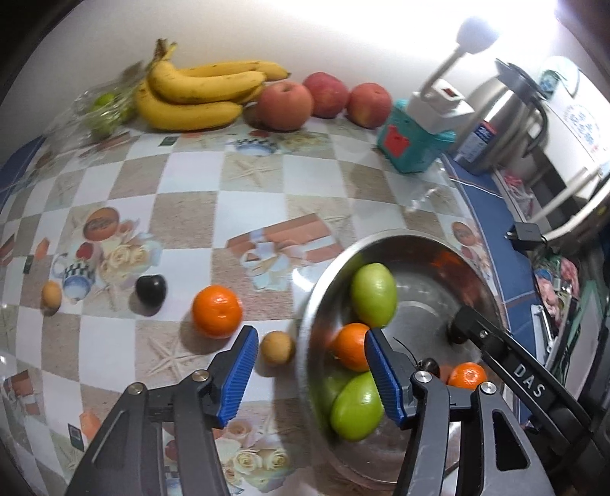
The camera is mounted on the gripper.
How far back from the lens is the spot at pixel (215, 269)? Roughly is fine. Approx. 7 in.
At what distance from the camera does the spot at pixel (133, 125) appear? Roughly is fine. Approx. 9 in.
What distance separates the spot at pixel (133, 125) from the spot at pixel (221, 335)? Roughly is fine. Approx. 13 in.
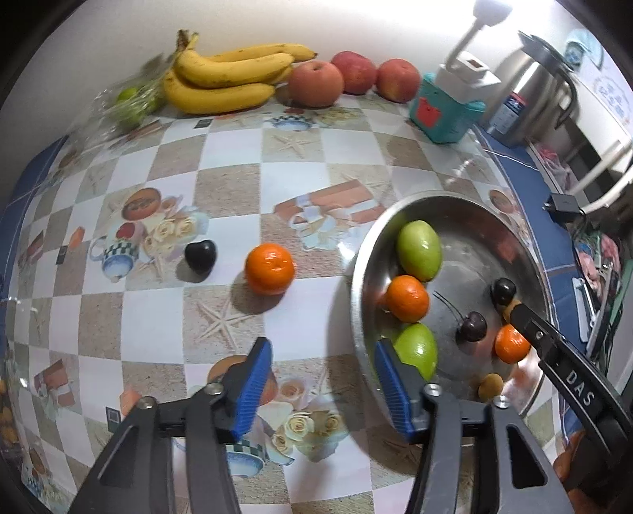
How far back from the lens is the spot at pixel (266, 265)? Roughly is fine. Approx. 6 in.
At what distance from the camera does the spot at pixel (325, 199) appear? Roughly is fine. Approx. 9 in.
What distance separates the spot at pixel (283, 254) from the spot at pixel (390, 184)? Roughly is fine. Approx. 6 in.
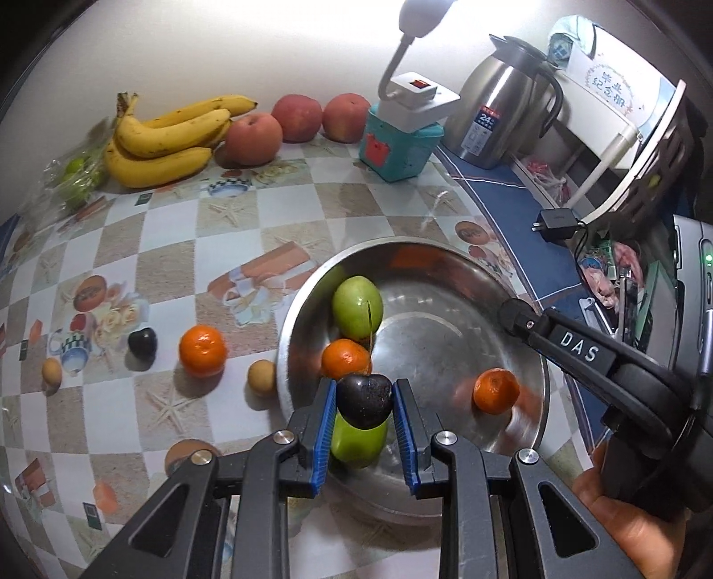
How far back from the lens is the spot at pixel (333, 336)? Roughly is fine. Approx. 9 in.
At what distance from the camera does the spot at pixel (279, 360) appear? Roughly is fine. Approx. 7 in.
What distance separates the spot at pixel (494, 254) from the spot at pixel (126, 284)? Roughly is fine. Approx. 16 in.
